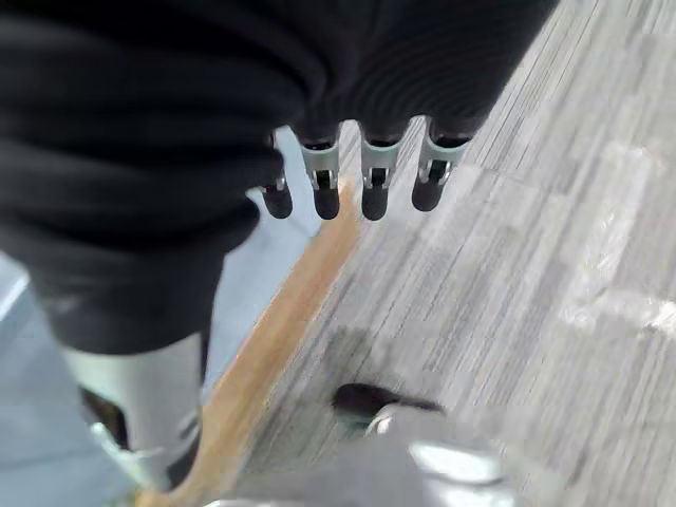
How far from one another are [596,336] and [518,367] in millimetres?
135

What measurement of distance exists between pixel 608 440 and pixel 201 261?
2.228 feet

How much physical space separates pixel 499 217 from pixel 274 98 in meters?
0.665

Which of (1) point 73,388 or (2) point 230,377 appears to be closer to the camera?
(1) point 73,388

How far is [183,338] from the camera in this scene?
7.9 centimetres

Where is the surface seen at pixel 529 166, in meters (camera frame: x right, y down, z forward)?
(0.403, -0.200, 0.648)

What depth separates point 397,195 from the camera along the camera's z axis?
667 mm

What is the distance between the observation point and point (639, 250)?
57.1 cm

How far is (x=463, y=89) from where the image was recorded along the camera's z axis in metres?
0.082

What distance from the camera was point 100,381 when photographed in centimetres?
7.6

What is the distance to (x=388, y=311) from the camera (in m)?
0.597

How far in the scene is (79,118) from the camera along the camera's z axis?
46 mm

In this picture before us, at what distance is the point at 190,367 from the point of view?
86 mm

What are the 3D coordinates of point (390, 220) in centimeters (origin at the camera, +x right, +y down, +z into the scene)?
(13.4, -9.7, 65.3)

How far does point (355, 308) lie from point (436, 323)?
143 millimetres

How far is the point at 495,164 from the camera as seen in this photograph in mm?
660

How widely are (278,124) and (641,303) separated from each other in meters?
0.723

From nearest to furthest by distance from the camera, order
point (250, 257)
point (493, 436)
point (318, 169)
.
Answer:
point (318, 169) → point (250, 257) → point (493, 436)

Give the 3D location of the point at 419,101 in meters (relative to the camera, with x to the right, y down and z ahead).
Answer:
(0.024, -0.042, 0.084)

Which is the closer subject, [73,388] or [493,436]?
[73,388]

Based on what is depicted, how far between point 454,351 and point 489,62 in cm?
55.7

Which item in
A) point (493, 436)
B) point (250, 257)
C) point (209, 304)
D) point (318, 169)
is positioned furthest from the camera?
point (493, 436)
